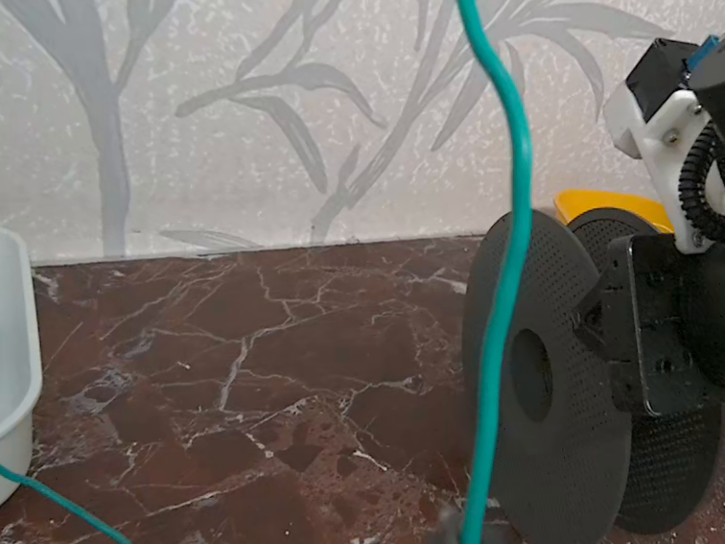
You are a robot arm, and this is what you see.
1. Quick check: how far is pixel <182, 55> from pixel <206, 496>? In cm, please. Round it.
about 37cm
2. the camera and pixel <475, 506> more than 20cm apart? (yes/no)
no
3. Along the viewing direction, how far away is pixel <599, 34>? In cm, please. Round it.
about 75cm
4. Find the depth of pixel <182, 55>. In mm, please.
about 626mm
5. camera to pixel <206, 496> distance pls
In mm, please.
about 451mm
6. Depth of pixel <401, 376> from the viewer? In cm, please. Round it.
about 56cm
